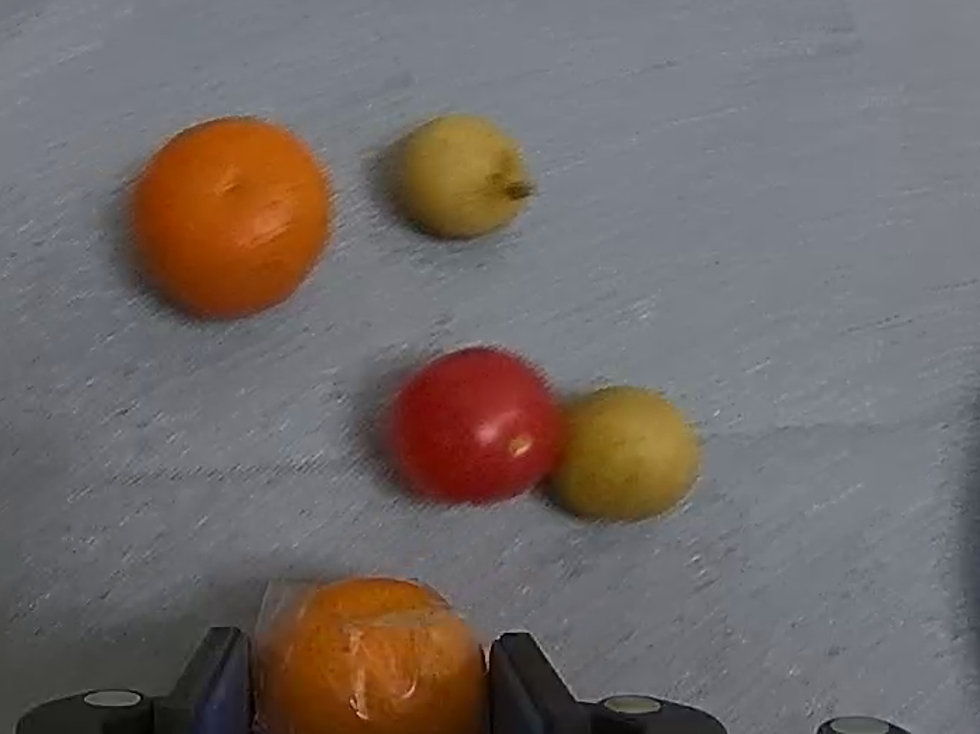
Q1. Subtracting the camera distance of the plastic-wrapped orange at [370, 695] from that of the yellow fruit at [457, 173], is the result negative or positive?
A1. positive

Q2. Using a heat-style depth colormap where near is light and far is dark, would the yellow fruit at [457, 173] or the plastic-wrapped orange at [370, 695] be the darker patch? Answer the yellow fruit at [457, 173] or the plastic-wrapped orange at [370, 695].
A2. the yellow fruit

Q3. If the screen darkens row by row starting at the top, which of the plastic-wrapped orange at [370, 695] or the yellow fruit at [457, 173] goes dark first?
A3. the yellow fruit

